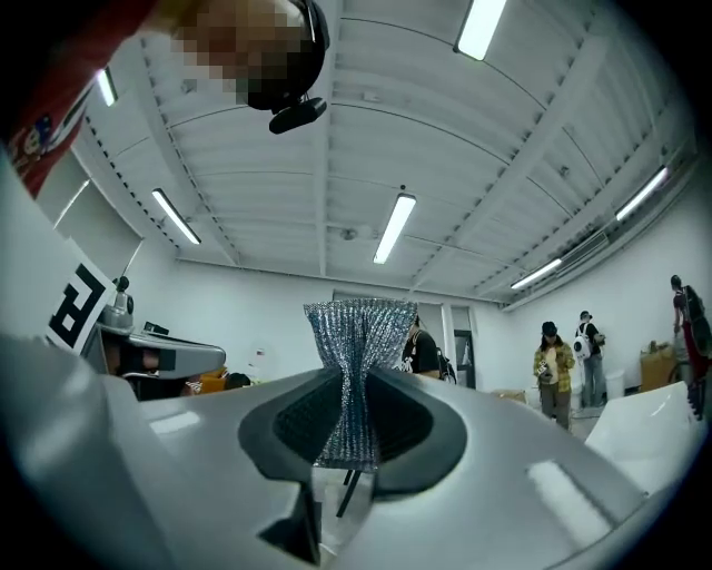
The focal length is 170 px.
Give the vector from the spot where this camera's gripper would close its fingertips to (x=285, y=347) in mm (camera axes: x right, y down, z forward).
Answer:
(-1221, 1034, 2603)

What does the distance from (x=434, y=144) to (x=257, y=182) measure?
189.8 cm

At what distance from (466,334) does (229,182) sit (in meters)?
5.171

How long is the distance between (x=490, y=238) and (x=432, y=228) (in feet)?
3.222

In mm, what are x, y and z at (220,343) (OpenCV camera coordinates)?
(-2456, 1054, 2490)

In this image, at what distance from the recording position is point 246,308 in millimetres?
2840

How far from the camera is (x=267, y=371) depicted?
2.483m

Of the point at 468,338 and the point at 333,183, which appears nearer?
the point at 333,183

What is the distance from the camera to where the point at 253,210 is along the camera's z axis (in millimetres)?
1998

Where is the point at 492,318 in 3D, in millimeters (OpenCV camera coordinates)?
(3449, 844, 3528)

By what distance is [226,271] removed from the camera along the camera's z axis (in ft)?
9.982

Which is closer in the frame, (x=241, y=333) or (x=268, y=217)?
(x=268, y=217)

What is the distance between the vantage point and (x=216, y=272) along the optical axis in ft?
9.792

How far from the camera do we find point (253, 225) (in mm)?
2261

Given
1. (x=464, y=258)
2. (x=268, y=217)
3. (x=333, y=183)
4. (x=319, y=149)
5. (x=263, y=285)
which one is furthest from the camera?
(x=263, y=285)

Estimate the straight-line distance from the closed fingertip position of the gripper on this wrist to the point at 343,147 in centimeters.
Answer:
178.3

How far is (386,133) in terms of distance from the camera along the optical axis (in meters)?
1.143

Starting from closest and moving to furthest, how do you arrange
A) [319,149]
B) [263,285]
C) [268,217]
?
[319,149]
[268,217]
[263,285]

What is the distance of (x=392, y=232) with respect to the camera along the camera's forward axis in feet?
6.000

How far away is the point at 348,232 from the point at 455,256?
6.299ft

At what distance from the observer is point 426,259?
2789 millimetres

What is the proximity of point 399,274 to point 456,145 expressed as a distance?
95.49 inches

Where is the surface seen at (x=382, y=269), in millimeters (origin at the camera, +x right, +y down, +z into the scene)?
(505, -300, 3189)

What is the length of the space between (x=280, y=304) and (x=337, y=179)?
237.9 cm

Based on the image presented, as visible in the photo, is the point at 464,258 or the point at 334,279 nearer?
the point at 464,258

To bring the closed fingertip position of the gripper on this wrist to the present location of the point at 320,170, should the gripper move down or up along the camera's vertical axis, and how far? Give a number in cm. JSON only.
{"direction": "up", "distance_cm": 111.1}

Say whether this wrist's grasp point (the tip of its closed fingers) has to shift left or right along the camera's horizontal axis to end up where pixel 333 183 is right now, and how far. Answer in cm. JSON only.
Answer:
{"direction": "left", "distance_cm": 23.8}
